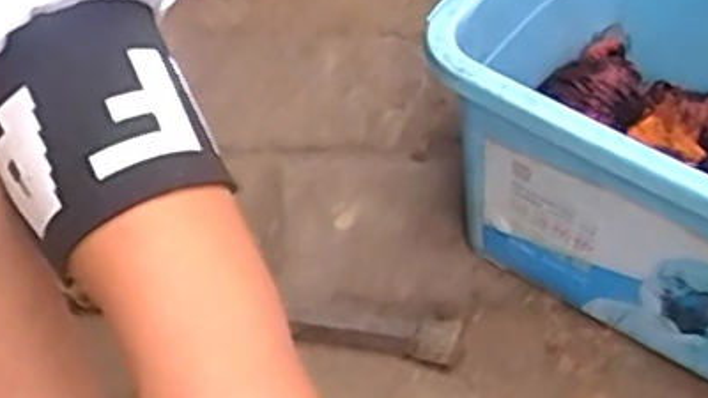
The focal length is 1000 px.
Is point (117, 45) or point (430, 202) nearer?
point (117, 45)

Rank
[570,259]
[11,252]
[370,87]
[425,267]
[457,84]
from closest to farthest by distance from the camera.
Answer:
[11,252]
[457,84]
[570,259]
[425,267]
[370,87]

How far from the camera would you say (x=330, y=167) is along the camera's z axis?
0.65 metres

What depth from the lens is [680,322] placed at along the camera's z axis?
489mm

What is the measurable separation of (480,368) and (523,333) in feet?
0.11

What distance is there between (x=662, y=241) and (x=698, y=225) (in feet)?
0.11

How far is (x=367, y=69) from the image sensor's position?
2.279 feet

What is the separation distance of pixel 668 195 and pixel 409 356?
0.589ft

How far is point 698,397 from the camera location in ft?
1.70

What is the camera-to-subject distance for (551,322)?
1.816ft

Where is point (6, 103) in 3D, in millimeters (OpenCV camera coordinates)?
(-89, -25, 270)

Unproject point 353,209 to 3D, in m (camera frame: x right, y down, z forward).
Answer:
(0.000, 0.006, 0.614)

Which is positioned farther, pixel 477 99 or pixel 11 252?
pixel 477 99

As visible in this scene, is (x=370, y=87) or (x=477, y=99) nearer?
(x=477, y=99)

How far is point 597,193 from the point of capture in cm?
46.4

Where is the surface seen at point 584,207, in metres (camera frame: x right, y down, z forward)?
(0.112, 0.004, 0.477)

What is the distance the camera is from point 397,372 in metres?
0.53

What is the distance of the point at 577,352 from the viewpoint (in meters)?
0.54

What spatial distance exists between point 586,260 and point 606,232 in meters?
0.03

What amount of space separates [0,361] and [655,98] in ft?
1.30

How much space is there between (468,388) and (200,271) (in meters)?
0.30

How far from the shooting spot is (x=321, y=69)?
2.351 ft

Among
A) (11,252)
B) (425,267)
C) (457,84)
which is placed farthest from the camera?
(425,267)
